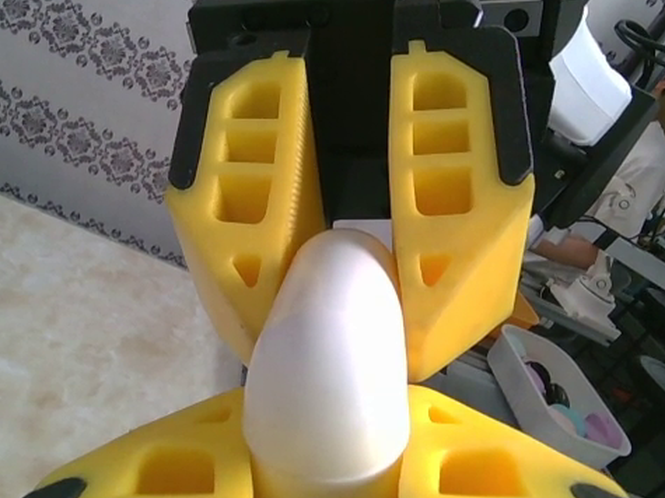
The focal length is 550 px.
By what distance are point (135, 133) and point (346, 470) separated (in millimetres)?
723

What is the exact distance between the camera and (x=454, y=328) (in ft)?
0.32

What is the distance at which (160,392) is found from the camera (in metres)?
0.55

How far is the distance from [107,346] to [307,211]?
50.7 cm

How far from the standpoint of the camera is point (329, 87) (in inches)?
5.71

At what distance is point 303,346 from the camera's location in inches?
2.71

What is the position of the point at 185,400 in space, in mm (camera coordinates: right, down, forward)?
(-147, 152, 555)

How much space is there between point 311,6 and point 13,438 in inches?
17.42

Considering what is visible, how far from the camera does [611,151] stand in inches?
16.53

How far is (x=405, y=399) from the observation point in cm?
7.5

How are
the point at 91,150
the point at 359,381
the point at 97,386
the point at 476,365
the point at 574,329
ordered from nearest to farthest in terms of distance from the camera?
the point at 359,381
the point at 97,386
the point at 91,150
the point at 476,365
the point at 574,329

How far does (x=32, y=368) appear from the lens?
493 millimetres

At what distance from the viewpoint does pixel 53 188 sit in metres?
0.74

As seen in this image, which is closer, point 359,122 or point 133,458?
point 133,458

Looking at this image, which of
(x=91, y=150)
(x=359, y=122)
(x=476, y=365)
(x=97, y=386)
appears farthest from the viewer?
(x=476, y=365)

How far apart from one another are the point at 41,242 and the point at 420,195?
637mm

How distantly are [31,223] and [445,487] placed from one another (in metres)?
0.69

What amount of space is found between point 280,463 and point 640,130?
17.58 inches

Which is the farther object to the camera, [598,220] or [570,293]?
[570,293]

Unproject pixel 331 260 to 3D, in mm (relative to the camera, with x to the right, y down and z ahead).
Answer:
(0, 2, 85)

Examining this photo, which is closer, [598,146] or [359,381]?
[359,381]

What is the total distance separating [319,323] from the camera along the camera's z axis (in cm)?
7.1

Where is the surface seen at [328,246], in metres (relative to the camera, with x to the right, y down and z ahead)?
(-0.001, 0.000, 0.089)
